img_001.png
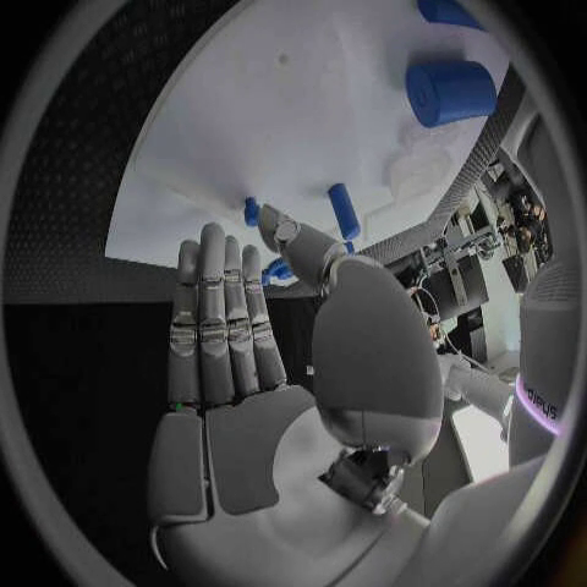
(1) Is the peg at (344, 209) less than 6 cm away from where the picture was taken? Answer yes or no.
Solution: no
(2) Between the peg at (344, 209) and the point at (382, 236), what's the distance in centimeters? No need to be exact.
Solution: approx. 24 cm
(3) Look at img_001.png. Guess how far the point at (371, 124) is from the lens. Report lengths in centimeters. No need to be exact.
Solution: approx. 8 cm
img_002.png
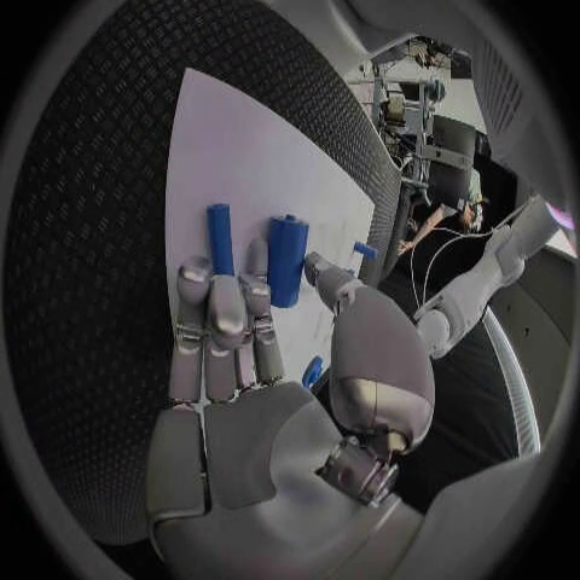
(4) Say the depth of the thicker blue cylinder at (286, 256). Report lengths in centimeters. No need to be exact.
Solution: approx. 13 cm
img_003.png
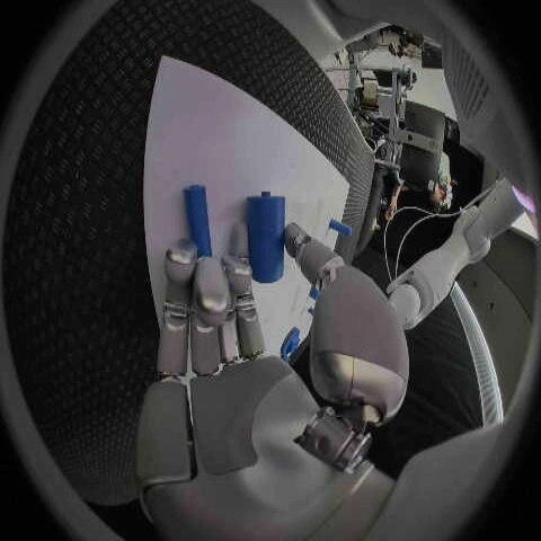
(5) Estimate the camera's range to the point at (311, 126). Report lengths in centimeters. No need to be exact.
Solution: approx. 15 cm
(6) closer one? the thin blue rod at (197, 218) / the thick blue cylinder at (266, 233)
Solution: the thin blue rod
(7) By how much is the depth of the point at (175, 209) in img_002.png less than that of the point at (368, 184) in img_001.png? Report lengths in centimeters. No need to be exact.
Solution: 7 cm
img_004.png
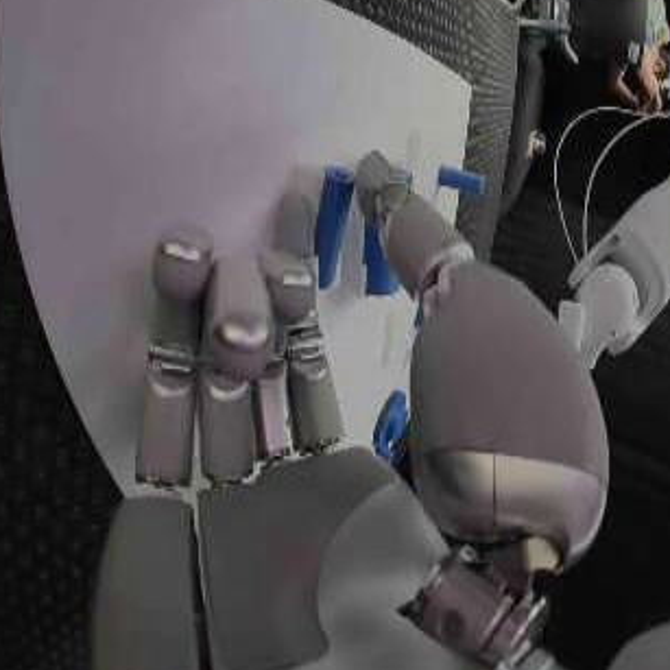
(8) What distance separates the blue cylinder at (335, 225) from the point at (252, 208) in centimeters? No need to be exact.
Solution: approx. 4 cm
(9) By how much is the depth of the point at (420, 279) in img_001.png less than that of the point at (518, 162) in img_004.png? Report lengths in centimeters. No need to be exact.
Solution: 16 cm
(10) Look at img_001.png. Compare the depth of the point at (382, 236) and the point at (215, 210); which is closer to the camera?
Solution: the point at (215, 210)
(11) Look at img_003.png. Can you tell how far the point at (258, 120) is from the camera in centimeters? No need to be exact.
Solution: approx. 10 cm
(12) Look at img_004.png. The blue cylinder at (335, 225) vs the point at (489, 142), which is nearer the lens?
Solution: the blue cylinder at (335, 225)
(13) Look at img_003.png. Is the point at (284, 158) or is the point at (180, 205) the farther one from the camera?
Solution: the point at (284, 158)
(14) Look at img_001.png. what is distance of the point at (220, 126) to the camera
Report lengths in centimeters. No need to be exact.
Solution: approx. 7 cm
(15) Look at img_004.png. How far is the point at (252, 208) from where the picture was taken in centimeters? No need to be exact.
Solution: approx. 11 cm
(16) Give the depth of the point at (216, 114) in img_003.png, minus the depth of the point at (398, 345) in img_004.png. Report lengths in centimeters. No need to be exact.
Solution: -21 cm
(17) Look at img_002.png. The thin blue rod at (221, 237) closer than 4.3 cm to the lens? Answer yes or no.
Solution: no
